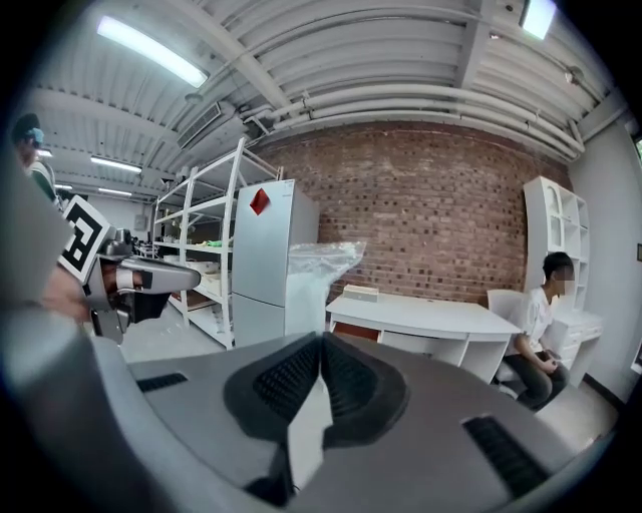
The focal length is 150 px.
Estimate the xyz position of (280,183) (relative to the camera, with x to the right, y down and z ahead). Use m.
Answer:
(-0.281, -0.508, 0.938)

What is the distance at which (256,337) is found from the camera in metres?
1.052

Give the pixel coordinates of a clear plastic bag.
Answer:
(317, 273)

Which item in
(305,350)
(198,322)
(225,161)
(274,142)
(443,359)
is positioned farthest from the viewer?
(274,142)

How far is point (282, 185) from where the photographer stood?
3.059 ft

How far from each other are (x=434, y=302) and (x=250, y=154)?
2.098m

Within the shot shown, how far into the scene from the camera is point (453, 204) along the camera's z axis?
1.060 metres

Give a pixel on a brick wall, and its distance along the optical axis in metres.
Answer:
(422, 210), 1.168 metres

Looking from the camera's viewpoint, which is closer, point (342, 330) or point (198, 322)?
point (342, 330)

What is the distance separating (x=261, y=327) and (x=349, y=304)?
672 millimetres

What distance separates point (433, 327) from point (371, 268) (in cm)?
75.0

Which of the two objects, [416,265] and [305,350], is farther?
[416,265]

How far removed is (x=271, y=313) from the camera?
98.7 cm

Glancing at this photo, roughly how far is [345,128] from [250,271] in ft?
5.870

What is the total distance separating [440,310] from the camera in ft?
2.944

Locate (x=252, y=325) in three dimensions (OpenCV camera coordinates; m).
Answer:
(-0.541, 0.515, 1.056)

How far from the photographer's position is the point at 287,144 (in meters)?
1.654

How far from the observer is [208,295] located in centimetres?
121.3

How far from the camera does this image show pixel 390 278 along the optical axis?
1284 millimetres
